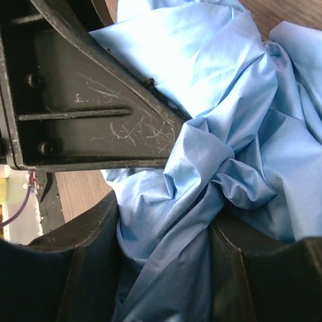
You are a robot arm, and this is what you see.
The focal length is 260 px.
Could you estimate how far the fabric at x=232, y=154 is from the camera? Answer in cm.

~10 centimeters

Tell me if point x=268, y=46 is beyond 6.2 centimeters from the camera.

yep

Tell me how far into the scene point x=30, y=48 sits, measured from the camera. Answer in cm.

~11 centimeters

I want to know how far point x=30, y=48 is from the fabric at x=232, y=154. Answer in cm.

~9 centimeters

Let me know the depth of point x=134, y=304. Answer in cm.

~10 centimeters

